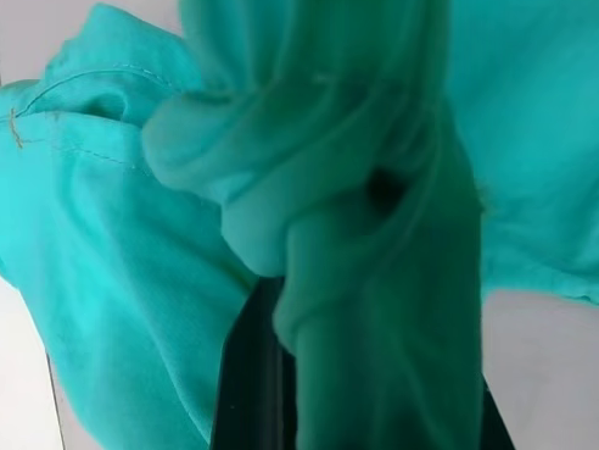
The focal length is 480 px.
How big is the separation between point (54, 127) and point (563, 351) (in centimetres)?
17.3

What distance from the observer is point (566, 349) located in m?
0.158

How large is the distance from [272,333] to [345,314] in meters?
0.012

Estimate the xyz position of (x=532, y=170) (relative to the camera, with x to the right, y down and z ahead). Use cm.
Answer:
(6.4, -1.5, 13.4)

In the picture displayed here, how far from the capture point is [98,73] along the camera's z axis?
0.134m

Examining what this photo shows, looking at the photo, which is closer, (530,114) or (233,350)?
(233,350)

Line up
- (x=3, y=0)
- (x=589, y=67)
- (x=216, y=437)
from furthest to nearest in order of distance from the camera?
(x=3, y=0)
(x=589, y=67)
(x=216, y=437)

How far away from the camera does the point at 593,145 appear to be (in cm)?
12.9

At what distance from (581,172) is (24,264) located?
173mm

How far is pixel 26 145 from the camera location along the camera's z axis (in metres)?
0.146

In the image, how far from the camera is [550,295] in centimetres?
15.5

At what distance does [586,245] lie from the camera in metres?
0.132

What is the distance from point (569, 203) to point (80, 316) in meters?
0.141

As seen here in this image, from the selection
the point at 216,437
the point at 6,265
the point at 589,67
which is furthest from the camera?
the point at 6,265

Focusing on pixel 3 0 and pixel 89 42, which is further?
pixel 3 0

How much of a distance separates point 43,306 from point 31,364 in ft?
0.281

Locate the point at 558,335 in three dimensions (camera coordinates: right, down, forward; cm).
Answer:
(8.3, 3.6, 15.8)

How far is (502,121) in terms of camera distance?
0.442ft

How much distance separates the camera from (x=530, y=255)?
0.446 feet

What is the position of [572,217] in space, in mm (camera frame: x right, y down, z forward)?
(74, -2, 132)

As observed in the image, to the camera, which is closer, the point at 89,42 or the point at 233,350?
the point at 233,350

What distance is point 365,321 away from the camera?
0.067 m

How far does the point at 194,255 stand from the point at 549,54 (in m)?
0.108
